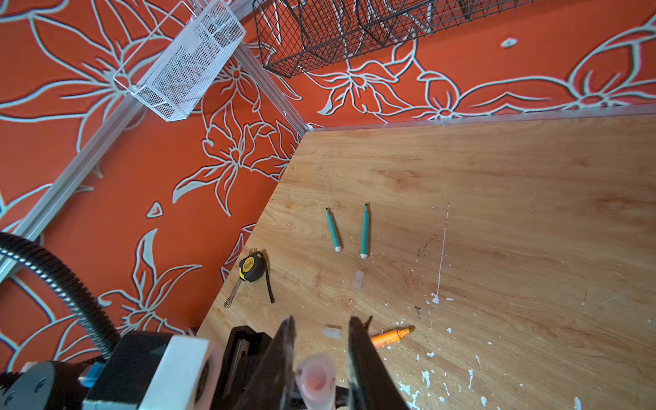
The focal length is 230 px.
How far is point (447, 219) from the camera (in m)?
0.435
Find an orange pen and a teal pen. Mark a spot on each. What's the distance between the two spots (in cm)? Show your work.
Orange pen: at (393, 336), depth ≈ 38.1 cm
Teal pen: at (331, 221), depth ≈ 57.7 cm
Difference in the image plane ≈ 18.7 cm
Depth difference = 57.7 − 38.1 = 19.6 cm
Total distance = √(difference in the image plane² + depth difference²) = √(18.7² + 19.6²) = 27.1 cm
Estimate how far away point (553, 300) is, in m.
0.308
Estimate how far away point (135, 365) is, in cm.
10.7
